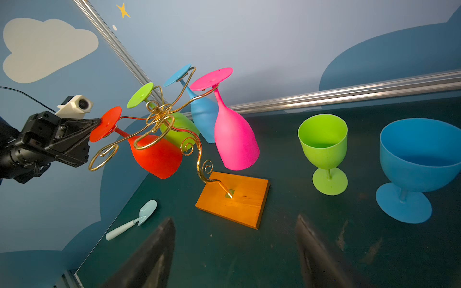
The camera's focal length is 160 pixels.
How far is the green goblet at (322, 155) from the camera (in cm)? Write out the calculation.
Real size ≈ 18.3 cm
Endpoints: (322, 114), (322, 193)
Size in the image = 193 − 114 = 79 px
Distance from the camera = focal length × real size ÷ size in the image = 160 × 18.3 ÷ 79 = 37.1 cm
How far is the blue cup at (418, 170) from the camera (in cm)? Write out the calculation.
Real size ≈ 18.0 cm
Endpoints: (415, 223), (422, 118)
Size in the image = √((422 − 415)² + (223 − 118)²) = 105 px
Distance from the camera = focal length × real size ÷ size in the image = 160 × 18.0 ÷ 105 = 27.4 cm
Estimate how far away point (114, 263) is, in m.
0.525
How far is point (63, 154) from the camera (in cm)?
30.5
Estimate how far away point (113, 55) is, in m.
0.753
